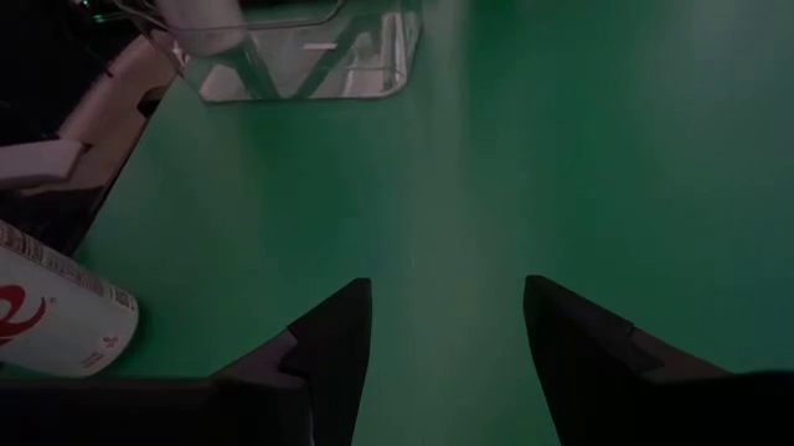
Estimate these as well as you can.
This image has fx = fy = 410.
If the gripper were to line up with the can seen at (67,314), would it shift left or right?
left
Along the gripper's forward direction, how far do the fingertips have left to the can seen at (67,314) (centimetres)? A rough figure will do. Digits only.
11
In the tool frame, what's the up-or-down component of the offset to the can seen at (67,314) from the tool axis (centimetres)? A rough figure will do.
down by 8
